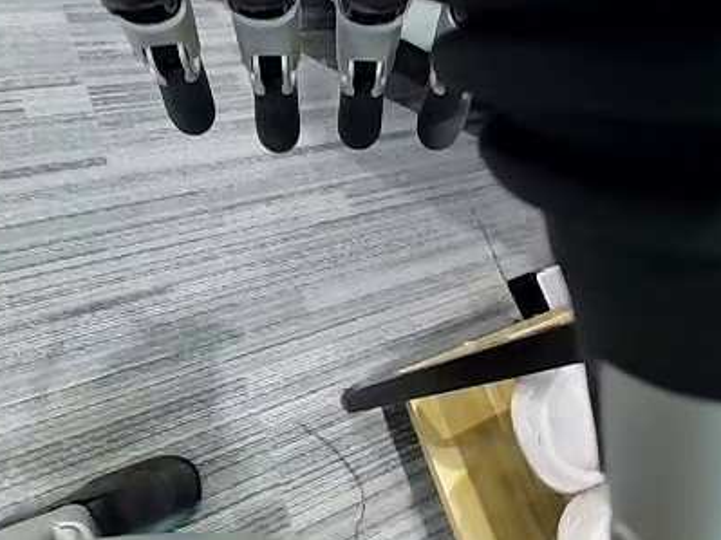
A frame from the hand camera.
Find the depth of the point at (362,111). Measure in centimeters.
Its depth is about 19 centimeters.
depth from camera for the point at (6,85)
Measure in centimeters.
About 61 centimeters from the camera.
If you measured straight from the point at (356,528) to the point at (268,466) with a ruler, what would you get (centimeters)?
They're about 12 centimeters apart.
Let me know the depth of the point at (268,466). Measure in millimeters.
Estimated at 618 millimeters.
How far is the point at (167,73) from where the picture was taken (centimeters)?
The point at (167,73) sits about 15 centimeters away.
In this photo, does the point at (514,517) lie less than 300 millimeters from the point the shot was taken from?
No
